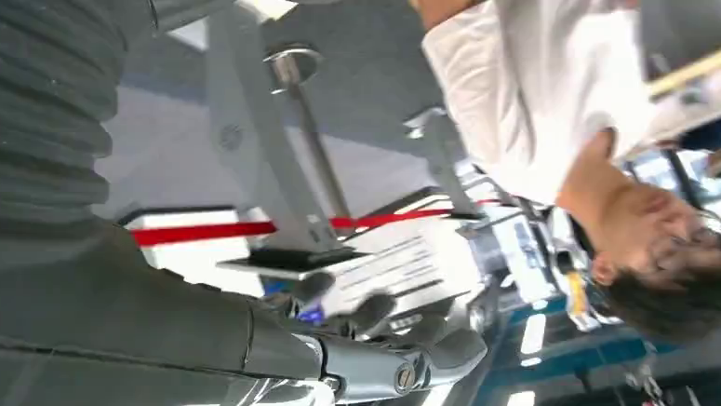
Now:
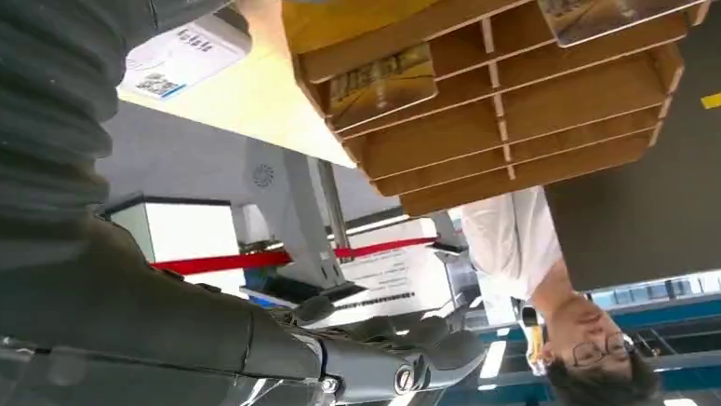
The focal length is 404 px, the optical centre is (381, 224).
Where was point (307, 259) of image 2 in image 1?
[293, 224]
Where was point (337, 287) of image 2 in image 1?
[331, 252]
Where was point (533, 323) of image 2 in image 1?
[570, 269]
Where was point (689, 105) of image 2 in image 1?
out of view
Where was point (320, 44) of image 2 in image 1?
out of view
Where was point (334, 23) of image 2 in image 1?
out of view
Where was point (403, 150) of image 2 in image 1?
out of view
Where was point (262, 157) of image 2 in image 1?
[227, 118]
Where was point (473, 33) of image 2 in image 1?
out of view
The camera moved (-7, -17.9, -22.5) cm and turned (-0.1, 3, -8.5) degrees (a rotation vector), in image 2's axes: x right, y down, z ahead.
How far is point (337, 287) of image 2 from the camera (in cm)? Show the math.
Match in image 1: (331, 252)
Lens distortion: small
With the camera's turn undone = (331, 252) rotated by (0.1, -3, 8.5) degrees = (306, 242)
Parallax in y = 242 − 287 = -45 px
Pixels from centre = 242 − 224 = 18 px
Depth = (focal length × move down − pixels from centre × move ahead) / parallax = (404 × (-17.9) − 18 × (-22.5)) / (-45) = (-7231.6 − (-405)) / (-45) = -6826.6 / (-45) = 151.7 cm
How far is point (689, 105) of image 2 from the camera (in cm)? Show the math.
Match in image 1: out of view, so can't triangulate
Depth ≈ 34.8 cm
